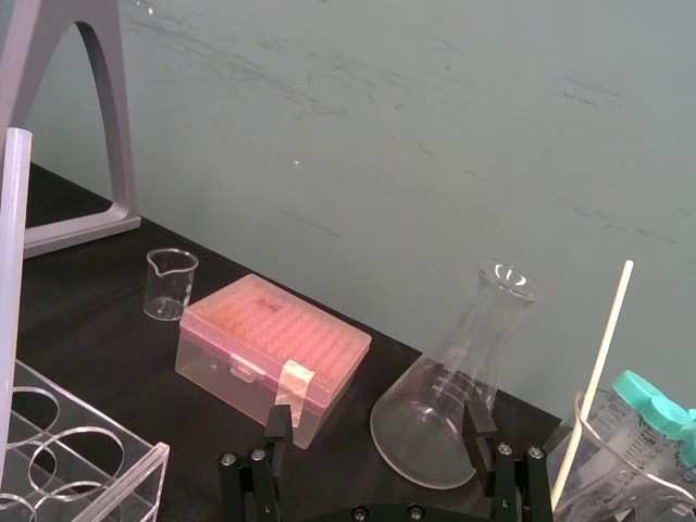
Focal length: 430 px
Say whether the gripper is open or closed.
It's open.

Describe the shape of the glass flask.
It has a wide, flat-bottomed conical body that narrows to a neck with a flared rim.

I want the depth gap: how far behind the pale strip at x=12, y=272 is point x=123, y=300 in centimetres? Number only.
20.8

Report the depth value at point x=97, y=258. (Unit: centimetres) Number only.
38.8

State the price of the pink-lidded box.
Can't tell from the photo.

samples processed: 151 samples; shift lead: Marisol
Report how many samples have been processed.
151 samples have been processed.

